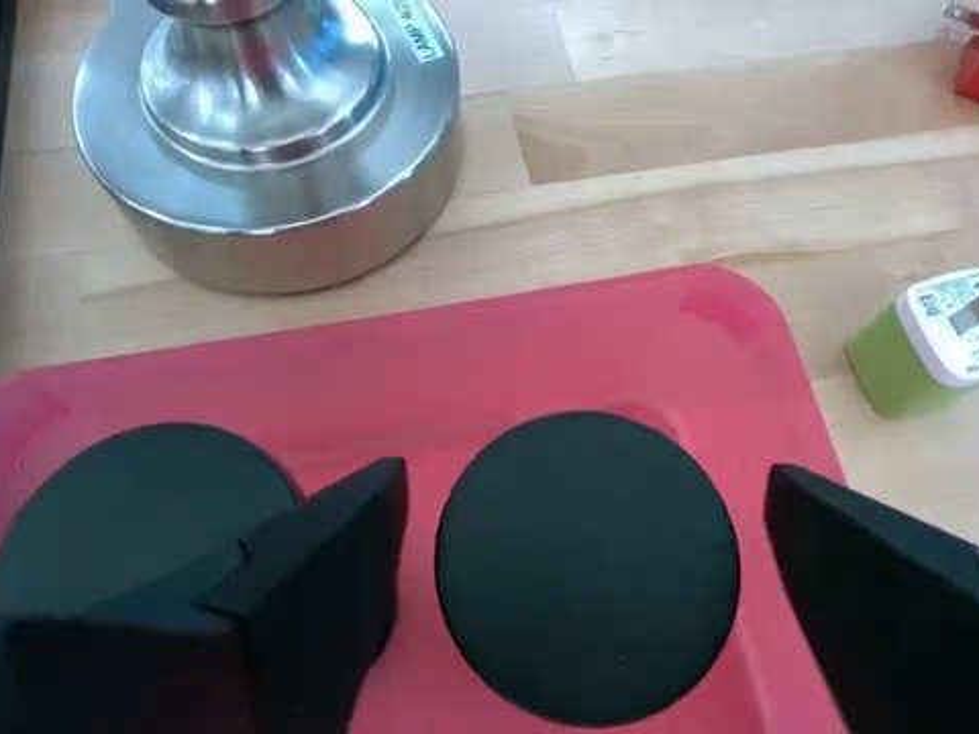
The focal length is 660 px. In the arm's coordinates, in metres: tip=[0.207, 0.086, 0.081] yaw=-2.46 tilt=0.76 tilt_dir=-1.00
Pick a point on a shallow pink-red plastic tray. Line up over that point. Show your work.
Shallow pink-red plastic tray: pixel (720, 349)
Spot straight below the gripper: (582, 488)
Error right in the picture ≈ 0.048 m
Error up in the picture ≈ 0.049 m
Picture right, in the arm's axes = (cos(yaw), sin(yaw)) = (cos(-2.46), sin(-2.46)) = (-0.777, -0.630)
Picture up, in the arm's axes = (-sin(yaw), cos(yaw)) = (0.630, -0.777)
Move = error right · picture right + error up · picture up = 0.048 · (-0.777, -0.630) + 0.049 · (0.630, -0.777) = (-0.006, -0.068) m
New position = tip + move = (0.207, 0.086) + (-0.006, -0.068) = (0.201, 0.018) m
Distance to move = √((-0.006)² + (-0.068)²) = 0.068 m
Lined up already (within 0.02 m)? 0.068 ≥ 0.02, so no
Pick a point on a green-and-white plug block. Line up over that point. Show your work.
Green-and-white plug block: pixel (943, 341)
Spot straight below the gripper: (582, 488)
Error right in the picture ≈ 0.116 m
Error up in the picture ≈ 0.056 m
Picture right, in the arm's axes = (cos(yaw), sin(yaw)) = (cos(-2.46), sin(-2.46)) = (-0.777, -0.630)
Picture up, in the arm's axes = (-sin(yaw), cos(yaw)) = (0.630, -0.777)
Move = error right · picture right + error up · picture up = 0.116 · (-0.777, -0.630) + 0.056 · (0.630, -0.777) = (-0.055, -0.117) m
New position = tip + move = (0.207, 0.086) + (-0.055, -0.117) = (0.152, -0.031) m
Distance to move = √((-0.055)² + (-0.117)²) = 0.129 m
Lined up already (within 0.02 m)? 0.129 ≥ 0.02, so no
